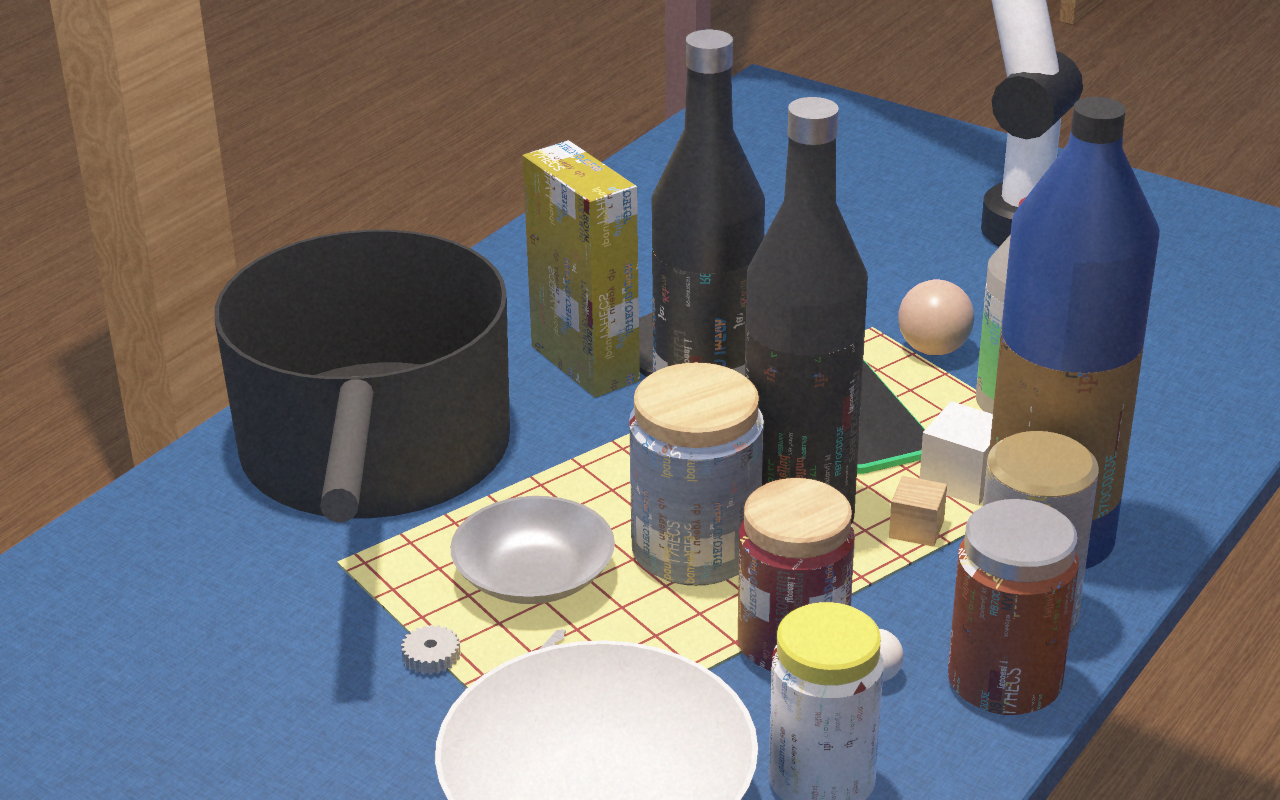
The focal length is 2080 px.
How far into the scene is the pot at (365, 331), counting from the camera? -> About 5.1 ft.
Tell me the distance between the camera and the point at (501, 315). -> About 4.6 ft.
Tell me the distance between the camera and the gear at (431, 649). -> About 4.2 ft.
How far does the camera sit from the block at (958, 451)? -> About 4.6 ft.
